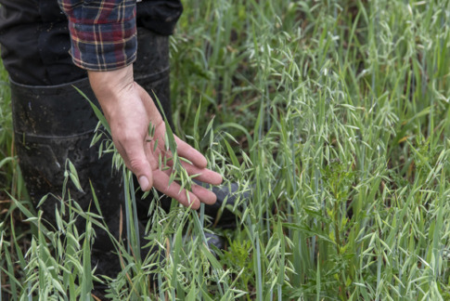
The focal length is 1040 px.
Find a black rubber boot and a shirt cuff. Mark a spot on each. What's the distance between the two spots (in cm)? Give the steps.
Black rubber boot: at (57, 144), depth ≈ 177.4 cm
Shirt cuff: at (104, 44), depth ≈ 153.6 cm
Offset across the image ≈ 18.1 cm
Depth offset = 177.4 - 153.6 = 23.8 cm
Total distance = sqrt(offset across the image^2 + depth offset^2) = sqrt(18.1^2 + 23.8^2) = 29.9 cm
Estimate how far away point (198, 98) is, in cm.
235.5
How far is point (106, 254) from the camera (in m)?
1.844
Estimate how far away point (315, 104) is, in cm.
168.1
